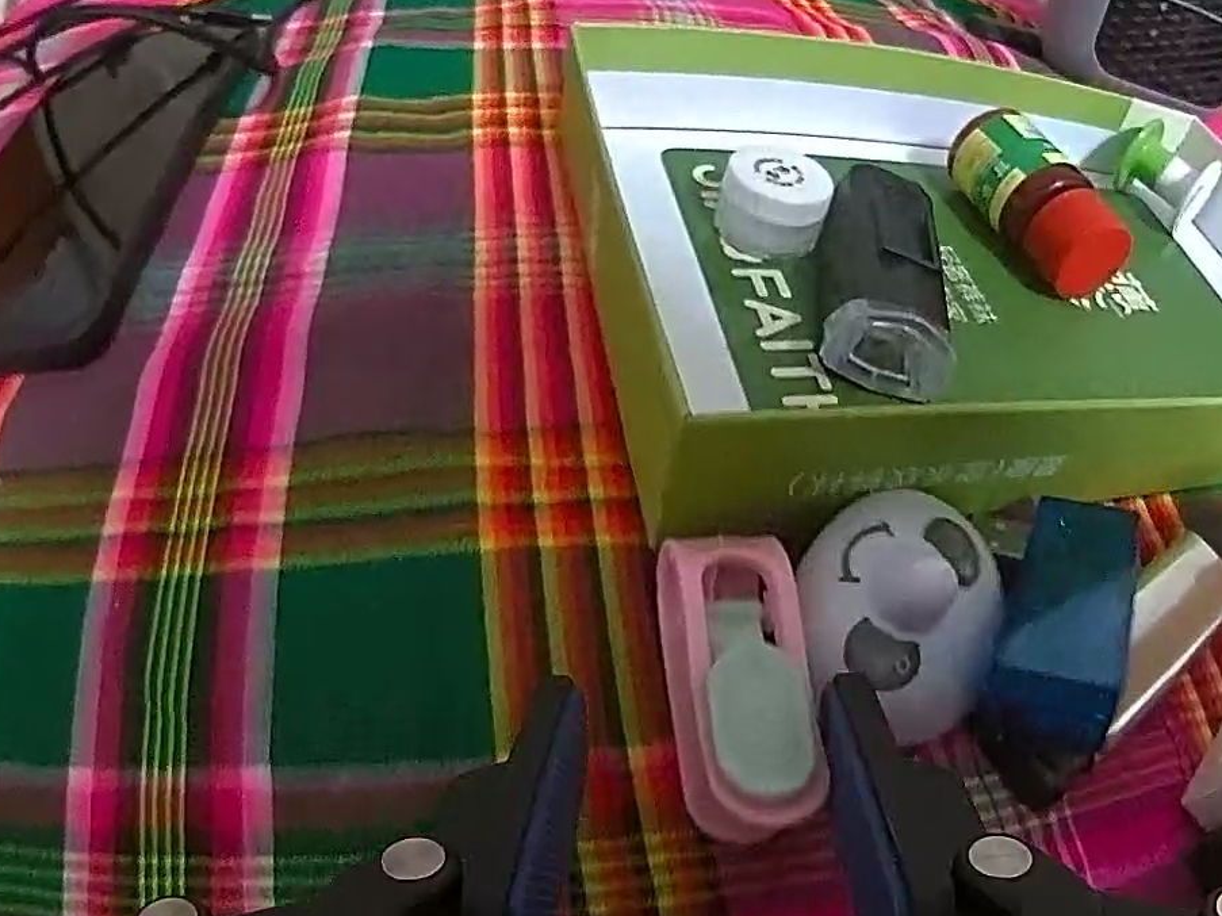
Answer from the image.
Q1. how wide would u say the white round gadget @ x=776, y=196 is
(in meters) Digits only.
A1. 0.025

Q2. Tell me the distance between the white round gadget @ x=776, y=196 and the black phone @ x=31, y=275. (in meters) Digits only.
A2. 0.185

